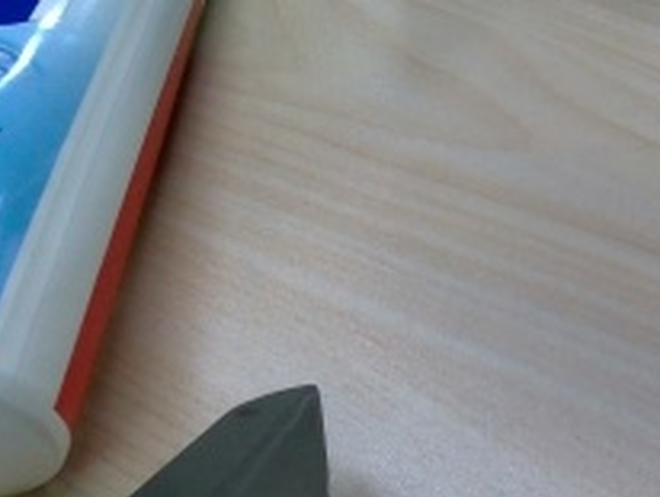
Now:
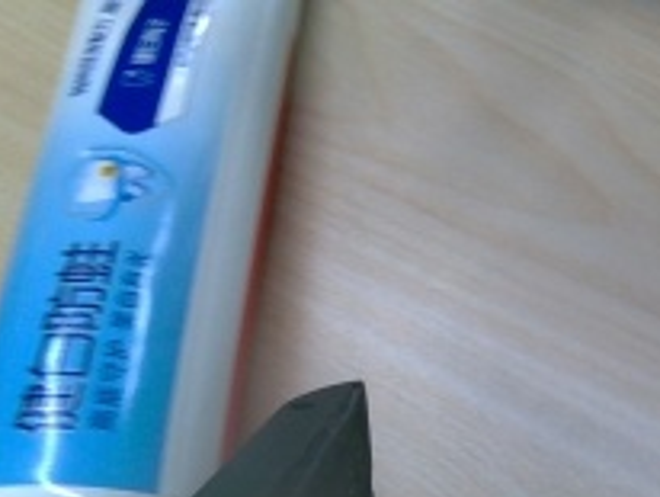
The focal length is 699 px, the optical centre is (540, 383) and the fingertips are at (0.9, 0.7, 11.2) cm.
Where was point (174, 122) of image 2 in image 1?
[51, 21]
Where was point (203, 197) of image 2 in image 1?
[76, 96]
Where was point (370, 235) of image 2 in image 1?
[276, 169]
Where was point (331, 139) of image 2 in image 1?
[240, 87]
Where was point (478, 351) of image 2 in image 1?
[391, 270]
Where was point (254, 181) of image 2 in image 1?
[144, 97]
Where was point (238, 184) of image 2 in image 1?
[122, 91]
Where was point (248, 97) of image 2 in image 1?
[142, 18]
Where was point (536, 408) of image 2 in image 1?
[465, 328]
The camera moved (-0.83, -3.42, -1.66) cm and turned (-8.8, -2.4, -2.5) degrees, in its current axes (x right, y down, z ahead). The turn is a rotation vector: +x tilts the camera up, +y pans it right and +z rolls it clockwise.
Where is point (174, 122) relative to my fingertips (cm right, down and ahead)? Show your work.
Same point in image 1: (51, 21)
Lens distortion: small
Without the rotation = (51, 21) rotated by (8.8, 2.4, 2.5) degrees = (67, -138)
Disparity in y = -138 - 122 = -260 px
Pixels from centre = -138 - 383 = -521 px
Depth = (focal length · move down - pixels from centre · move ahead) / disparity = (699 · (-3.42) - (-521) · (-1.66)) / (-260) = (-2390.58 - 864.86) / (-260) = -3255.44 / (-260) = 12.5 cm
Right of the camera = (x - centre x) · depth / focal length = (174 - 540) · 12.5 / 699 = -6.5 cm
Down from the camera = (y - centre y) · depth / focal length = (122 - 383) · 12.5 / 699 = -4.7 cm
Offset = (right, down, depth) - fingertips = (-6.5, -4.7, 12.5) - (0.9, 0.7, 11.2) = (-7.4, -5.4, 1.3) cm
Between the fingers? no
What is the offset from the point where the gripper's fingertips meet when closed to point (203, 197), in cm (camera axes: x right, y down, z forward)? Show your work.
Same point in image 1: (76, 96)
Lens distortion: small
Without the rotation = (76, 96) rotated by (8.8, 2.4, 2.5) degrees = (98, -50)
Disparity in y = -50 - 197 = -247 px
Pixels from centre = -50 - 383 = -433 px
Depth = (focal length · move down - pixels from centre · move ahead) / disparity = (699 · (-3.42) - (-433) · (-1.66)) / (-247) = (-2390.58 - 718.78) / (-247) = -3109.36 / (-247) = 12.6 cm
Right of the camera = (x - centre x) · depth / focal length = (203 - 540) · 12.6 / 699 = -6.1 cm
Down from the camera = (y - centre y) · depth / focal length = (197 - 383) · 12.6 / 699 = -3.4 cm
Offset = (right, down, depth) - fingertips = (-6.1, -3.4, 12.6) - (0.9, 0.7, 11.2) = (-7.0, -4.1, 1.4) cm
Between the fingers? no
